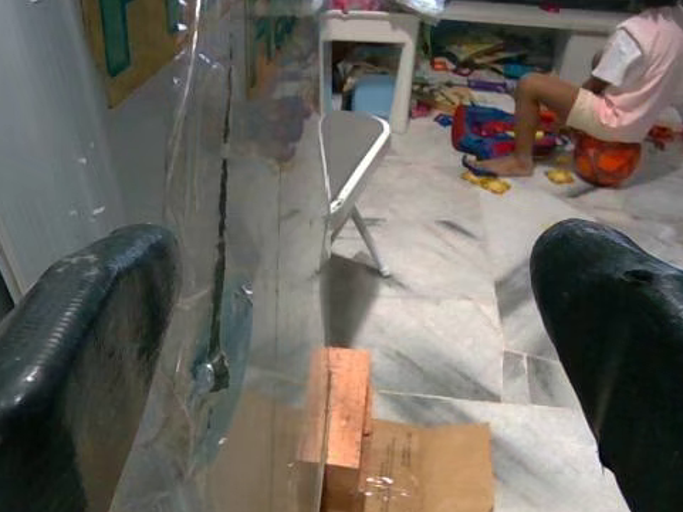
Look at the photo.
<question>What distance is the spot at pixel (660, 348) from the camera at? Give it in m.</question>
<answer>0.069 m</answer>
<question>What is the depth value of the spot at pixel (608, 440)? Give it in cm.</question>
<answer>8.1 cm</answer>
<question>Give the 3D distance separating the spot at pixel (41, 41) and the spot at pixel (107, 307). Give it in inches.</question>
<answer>2.9 in</answer>
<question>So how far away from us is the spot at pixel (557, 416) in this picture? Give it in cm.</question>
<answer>109.6 cm</answer>
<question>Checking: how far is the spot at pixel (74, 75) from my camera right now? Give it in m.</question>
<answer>0.115 m</answer>
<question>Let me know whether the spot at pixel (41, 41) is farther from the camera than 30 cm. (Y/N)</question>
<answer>N</answer>
